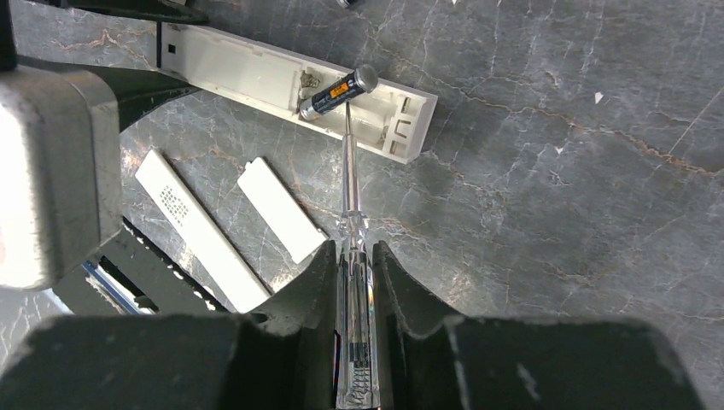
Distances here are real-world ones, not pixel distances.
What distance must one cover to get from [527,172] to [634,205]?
4.2 centimetres

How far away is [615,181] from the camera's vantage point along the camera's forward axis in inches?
5.84

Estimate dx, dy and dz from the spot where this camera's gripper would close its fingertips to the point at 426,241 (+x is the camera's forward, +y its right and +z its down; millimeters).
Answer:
(35, 35, 1)

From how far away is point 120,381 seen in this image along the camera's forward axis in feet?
0.10

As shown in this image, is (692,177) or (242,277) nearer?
(692,177)

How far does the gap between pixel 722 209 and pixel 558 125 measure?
0.07 m

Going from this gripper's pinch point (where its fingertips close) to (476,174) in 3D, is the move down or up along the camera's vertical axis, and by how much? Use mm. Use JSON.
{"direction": "up", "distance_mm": 31}

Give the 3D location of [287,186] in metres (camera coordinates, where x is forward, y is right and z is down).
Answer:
(0.210, -0.041, -0.011)

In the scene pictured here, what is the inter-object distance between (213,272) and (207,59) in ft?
0.43

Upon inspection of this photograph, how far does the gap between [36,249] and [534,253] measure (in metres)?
0.17

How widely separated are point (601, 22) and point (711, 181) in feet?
0.24

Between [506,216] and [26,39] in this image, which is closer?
[506,216]

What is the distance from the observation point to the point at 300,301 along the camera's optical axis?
0.281ft

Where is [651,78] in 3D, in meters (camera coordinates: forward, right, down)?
(0.138, 0.109, -0.048)

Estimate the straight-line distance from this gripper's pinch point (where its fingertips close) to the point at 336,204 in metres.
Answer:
0.06

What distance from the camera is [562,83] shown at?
149 millimetres

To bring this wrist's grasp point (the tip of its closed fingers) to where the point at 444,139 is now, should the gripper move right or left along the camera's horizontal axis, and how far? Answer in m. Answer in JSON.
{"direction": "right", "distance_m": 0.041}

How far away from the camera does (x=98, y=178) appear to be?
0.08 m

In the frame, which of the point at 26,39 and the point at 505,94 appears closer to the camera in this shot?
the point at 505,94

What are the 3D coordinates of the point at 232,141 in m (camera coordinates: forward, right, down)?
(0.219, -0.076, -0.039)

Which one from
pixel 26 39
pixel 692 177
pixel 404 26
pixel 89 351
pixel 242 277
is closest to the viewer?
pixel 89 351

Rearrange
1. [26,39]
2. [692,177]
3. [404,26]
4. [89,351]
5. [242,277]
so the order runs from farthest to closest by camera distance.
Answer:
[26,39]
[242,277]
[404,26]
[692,177]
[89,351]

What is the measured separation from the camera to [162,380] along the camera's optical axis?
1.20 inches

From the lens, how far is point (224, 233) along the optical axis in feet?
0.78

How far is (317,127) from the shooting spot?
16.9 cm

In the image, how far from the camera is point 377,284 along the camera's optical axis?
0.10 meters

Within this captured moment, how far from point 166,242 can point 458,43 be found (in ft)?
0.74
